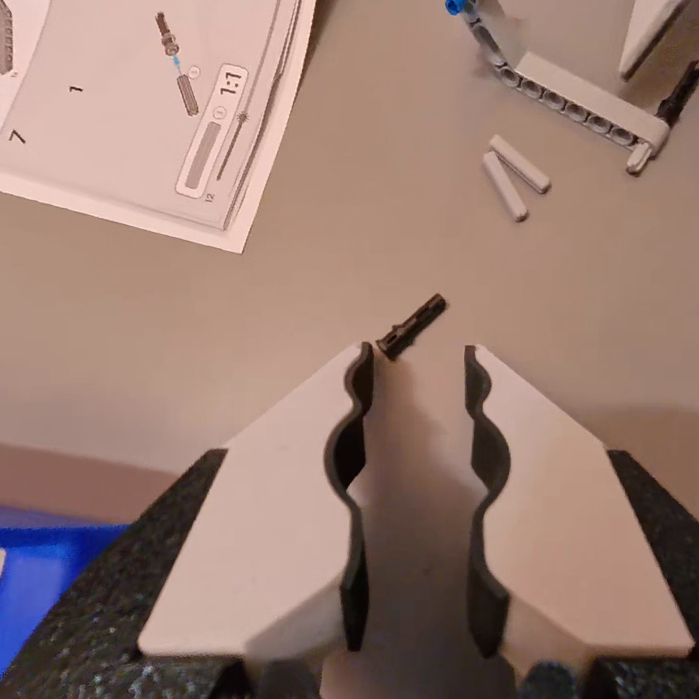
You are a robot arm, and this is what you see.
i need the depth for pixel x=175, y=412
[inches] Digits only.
6.6
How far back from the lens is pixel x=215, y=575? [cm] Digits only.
7.2
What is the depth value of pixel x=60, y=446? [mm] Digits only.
172
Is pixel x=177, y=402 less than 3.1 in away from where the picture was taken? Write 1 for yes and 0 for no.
0
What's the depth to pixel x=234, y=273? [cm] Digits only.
17.4
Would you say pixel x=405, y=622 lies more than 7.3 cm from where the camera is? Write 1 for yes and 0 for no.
1
